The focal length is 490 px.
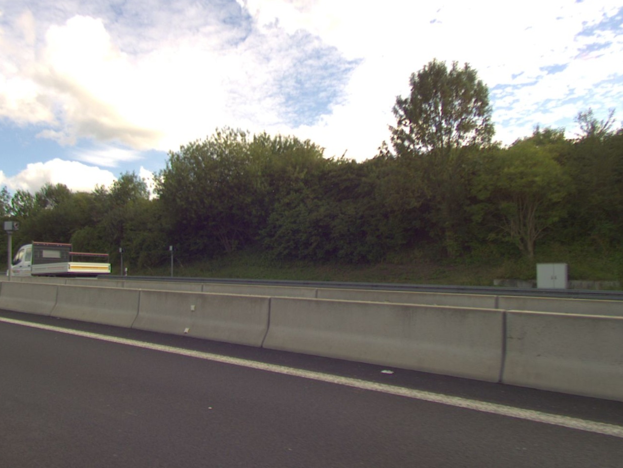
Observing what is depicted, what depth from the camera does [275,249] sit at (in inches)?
1328

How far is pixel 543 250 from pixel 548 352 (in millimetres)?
22026

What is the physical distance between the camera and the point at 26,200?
199ft

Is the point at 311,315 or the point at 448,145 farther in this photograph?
the point at 448,145

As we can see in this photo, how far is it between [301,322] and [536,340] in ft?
10.3

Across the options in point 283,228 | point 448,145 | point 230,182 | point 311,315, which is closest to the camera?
point 311,315

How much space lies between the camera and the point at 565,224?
27163 mm

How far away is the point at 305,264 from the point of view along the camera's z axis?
32.3m

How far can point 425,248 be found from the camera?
29.7 meters

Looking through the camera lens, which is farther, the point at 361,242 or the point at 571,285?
the point at 361,242

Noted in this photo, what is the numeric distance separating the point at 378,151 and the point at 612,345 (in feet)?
79.3

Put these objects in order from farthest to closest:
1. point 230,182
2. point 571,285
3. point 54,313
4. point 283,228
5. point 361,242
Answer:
1. point 230,182
2. point 283,228
3. point 361,242
4. point 571,285
5. point 54,313

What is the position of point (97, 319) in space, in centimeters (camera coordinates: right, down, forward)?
(-477, 185, 1041)

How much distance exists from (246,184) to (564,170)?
1851 cm

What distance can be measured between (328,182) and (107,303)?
2487 cm

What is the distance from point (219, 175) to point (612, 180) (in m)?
22.9

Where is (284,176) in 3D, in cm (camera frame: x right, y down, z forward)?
(-211, -409, 3647)

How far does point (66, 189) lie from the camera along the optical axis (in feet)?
165

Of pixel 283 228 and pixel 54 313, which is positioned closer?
pixel 54 313

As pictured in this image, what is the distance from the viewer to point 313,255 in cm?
3157

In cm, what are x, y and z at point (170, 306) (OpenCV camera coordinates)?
(-275, 138, 928)

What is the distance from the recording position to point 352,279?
96.5 ft

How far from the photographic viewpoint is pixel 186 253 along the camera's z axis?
38.5 meters
